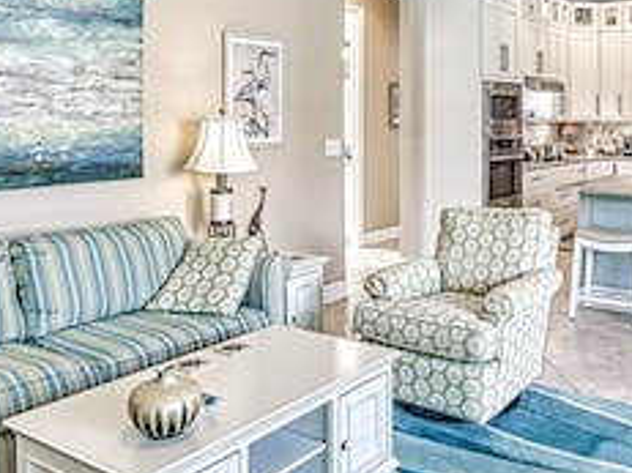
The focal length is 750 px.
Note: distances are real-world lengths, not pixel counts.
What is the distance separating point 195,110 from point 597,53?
543cm

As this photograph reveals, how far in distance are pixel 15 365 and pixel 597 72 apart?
6.96m

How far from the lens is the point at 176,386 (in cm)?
225

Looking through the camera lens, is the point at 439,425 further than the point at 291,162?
No

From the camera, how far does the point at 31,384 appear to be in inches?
112

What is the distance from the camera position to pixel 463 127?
19.8 feet

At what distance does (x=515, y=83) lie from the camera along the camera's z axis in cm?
648

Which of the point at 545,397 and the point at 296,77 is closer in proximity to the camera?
the point at 545,397

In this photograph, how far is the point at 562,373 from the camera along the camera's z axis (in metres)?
3.88

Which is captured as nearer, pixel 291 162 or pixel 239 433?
pixel 239 433

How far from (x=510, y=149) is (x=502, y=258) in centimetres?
304

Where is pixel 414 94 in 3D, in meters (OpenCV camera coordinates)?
(0.86, -1.22, 6.25)

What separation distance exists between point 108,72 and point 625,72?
6.08 metres

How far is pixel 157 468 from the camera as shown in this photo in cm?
209

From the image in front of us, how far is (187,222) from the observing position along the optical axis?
446 cm

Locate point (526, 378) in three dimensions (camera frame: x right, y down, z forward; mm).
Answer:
(993, 643, 3507)

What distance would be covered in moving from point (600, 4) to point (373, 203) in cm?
351

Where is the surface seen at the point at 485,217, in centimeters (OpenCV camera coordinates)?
(88, -10, 378)

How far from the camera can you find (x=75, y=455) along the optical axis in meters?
2.23

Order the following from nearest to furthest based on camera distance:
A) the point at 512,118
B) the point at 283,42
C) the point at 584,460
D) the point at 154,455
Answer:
the point at 154,455 < the point at 584,460 < the point at 283,42 < the point at 512,118

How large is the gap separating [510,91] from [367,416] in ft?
14.3

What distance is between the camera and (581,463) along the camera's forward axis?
9.57 feet

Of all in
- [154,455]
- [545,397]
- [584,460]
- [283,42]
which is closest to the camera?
[154,455]
